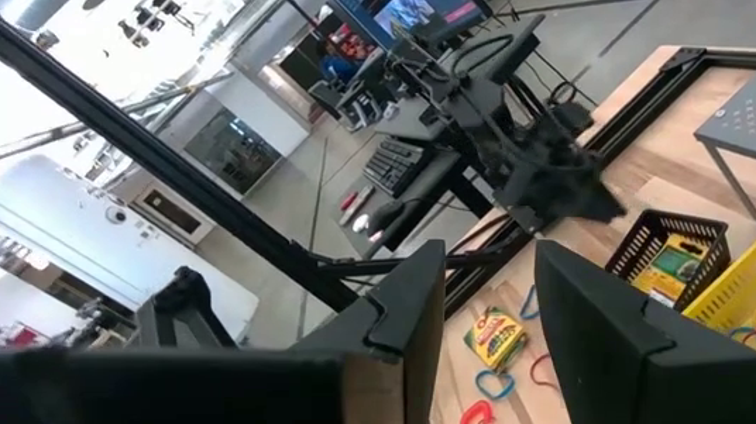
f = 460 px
In 3D, how far are the fingertips from the yellow basket @ 744,289 (millimetres)? Tell me briefly. Answer: About 448 mm straight-line.
